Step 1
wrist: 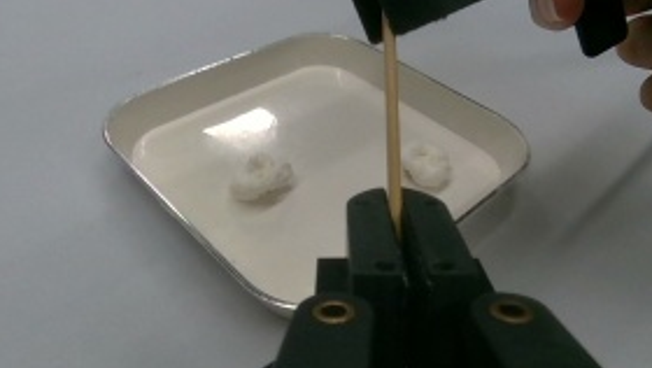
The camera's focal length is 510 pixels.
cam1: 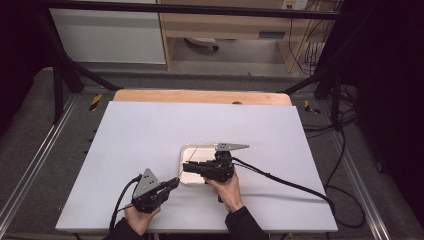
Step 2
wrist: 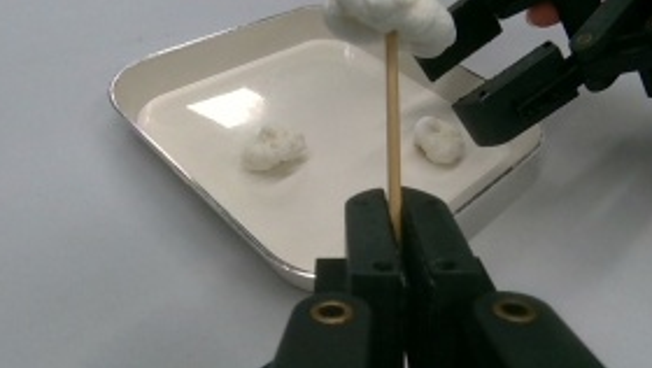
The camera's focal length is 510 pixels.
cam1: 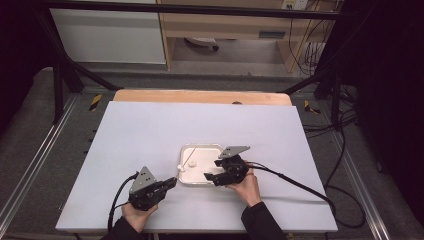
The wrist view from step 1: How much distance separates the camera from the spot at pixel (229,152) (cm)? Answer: 23.8
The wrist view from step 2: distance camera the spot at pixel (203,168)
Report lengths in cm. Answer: 20.8
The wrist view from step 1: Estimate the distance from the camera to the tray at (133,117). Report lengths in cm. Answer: 23.7
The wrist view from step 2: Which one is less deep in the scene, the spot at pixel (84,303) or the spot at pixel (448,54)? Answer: spot at pixel (84,303)
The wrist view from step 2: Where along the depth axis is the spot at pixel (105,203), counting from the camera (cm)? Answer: 19.2
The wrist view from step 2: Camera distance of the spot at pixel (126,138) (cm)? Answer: 22.0
